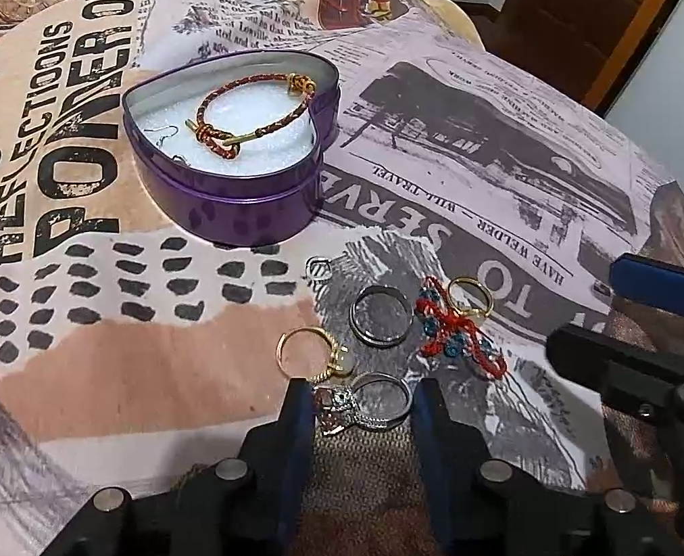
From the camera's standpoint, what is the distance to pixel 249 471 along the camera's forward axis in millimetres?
77

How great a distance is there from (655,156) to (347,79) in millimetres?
1106

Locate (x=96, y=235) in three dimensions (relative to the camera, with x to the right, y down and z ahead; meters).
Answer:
(-0.095, -0.017, 0.140)

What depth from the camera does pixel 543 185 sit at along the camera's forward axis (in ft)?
0.622

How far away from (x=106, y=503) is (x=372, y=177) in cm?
15.7

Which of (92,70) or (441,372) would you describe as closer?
(441,372)

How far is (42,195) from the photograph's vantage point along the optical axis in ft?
0.480

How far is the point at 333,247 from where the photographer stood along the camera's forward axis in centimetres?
15.7

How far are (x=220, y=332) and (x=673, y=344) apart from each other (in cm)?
19.1

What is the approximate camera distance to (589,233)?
0.564 ft

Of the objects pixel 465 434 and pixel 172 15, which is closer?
pixel 465 434

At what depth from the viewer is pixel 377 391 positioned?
126mm

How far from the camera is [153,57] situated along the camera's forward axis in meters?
0.197

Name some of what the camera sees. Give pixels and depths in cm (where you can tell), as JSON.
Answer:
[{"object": "dark ring", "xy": [382, 316]}, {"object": "braided bracelet", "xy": [251, 113]}, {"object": "newspaper-print blanket", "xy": [501, 157], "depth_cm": 19.9}, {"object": "stone", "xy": [337, 408], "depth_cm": 12.2}, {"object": "gold ring", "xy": [308, 353]}, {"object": "purple heart-shaped tin", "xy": [237, 204], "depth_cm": 13.9}]

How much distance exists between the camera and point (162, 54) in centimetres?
20.1

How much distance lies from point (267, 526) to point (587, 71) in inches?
78.49

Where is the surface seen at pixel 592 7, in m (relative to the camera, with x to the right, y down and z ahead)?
(1.052, -1.182, 1.261)

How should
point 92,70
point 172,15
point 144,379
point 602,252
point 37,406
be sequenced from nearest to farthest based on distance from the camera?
point 37,406 → point 144,379 → point 602,252 → point 92,70 → point 172,15
